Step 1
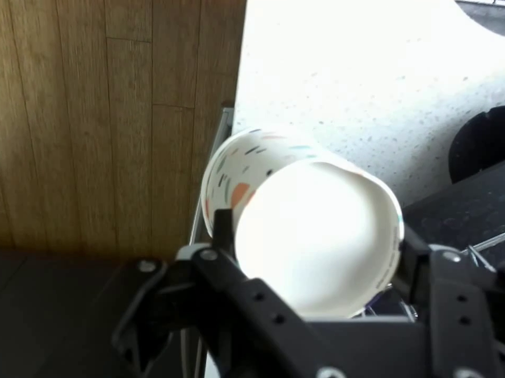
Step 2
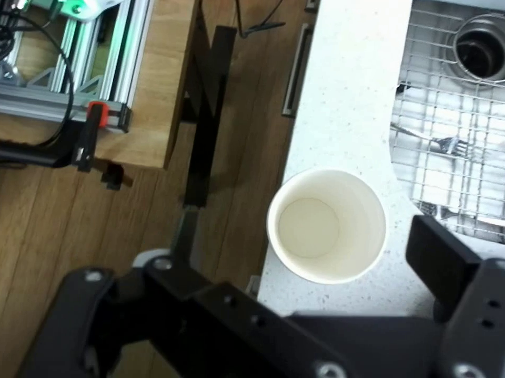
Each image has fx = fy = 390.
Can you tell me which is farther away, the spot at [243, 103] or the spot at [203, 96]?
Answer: The spot at [243, 103].
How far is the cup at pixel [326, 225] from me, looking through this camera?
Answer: 16.0 inches.
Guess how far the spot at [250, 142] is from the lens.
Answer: 54.1 inches.
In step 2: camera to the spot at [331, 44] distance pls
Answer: 17.1 inches.
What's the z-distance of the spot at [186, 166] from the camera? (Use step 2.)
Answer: 53.9 inches.
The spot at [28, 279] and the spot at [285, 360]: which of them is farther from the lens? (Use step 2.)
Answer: The spot at [28, 279].
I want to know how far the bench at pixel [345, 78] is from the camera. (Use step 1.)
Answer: 11.5 inches.
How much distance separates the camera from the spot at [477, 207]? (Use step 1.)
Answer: 10.4 inches.
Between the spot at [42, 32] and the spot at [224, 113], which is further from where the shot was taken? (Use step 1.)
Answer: The spot at [42, 32].
